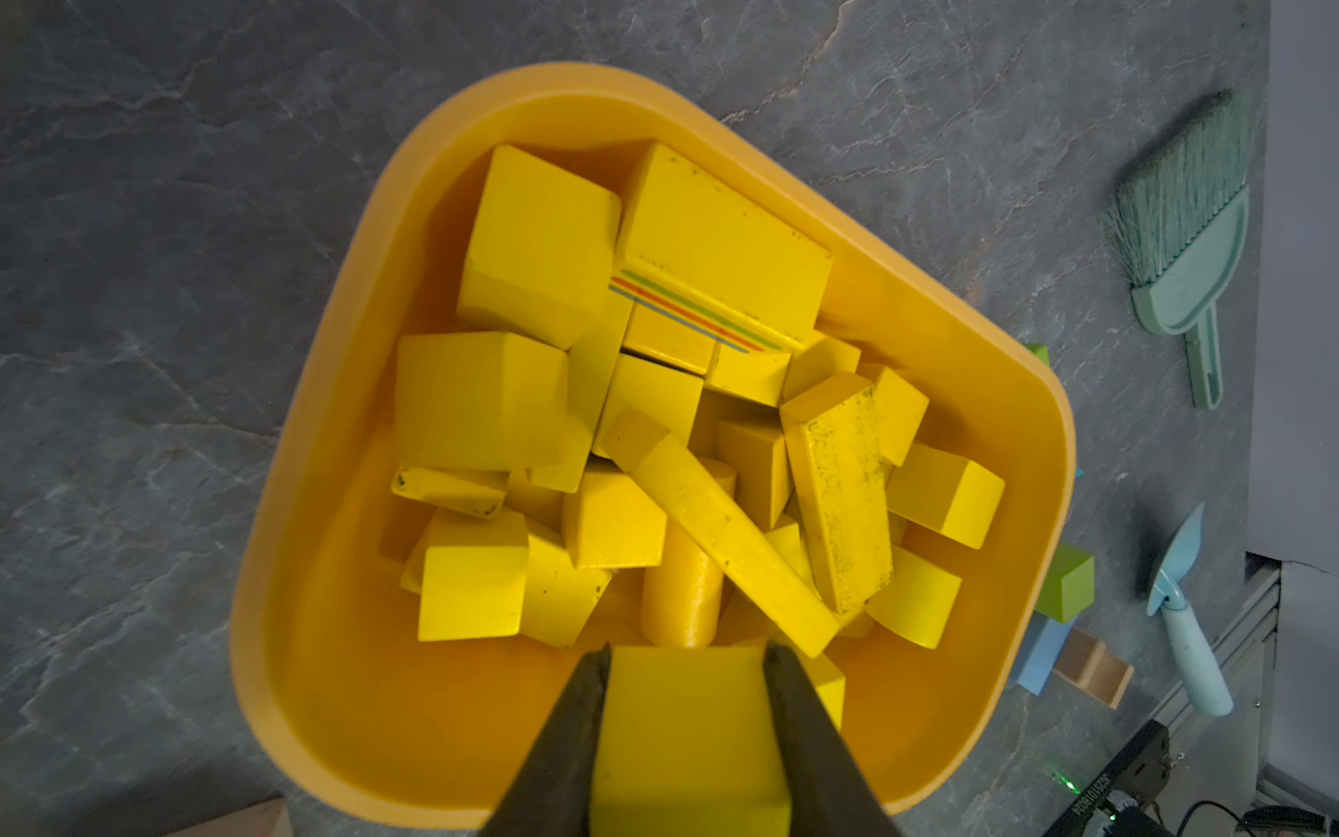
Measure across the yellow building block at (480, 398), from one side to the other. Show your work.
Actual size ≈ 2.9 cm
Edges: (480, 333), (480, 469)
Apparent size = 469 - 333 = 136 px
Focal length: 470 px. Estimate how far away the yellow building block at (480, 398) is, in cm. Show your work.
Distance = focal length * actual size / apparent size = 470 * 2.9 / 136 = 10.0 cm
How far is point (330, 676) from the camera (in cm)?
10.9
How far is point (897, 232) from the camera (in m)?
0.22
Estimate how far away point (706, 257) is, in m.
0.12
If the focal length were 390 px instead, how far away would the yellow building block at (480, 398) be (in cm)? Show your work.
Distance = focal length * actual size / apparent size = 390 * 2.9 / 136 = 8.3 cm
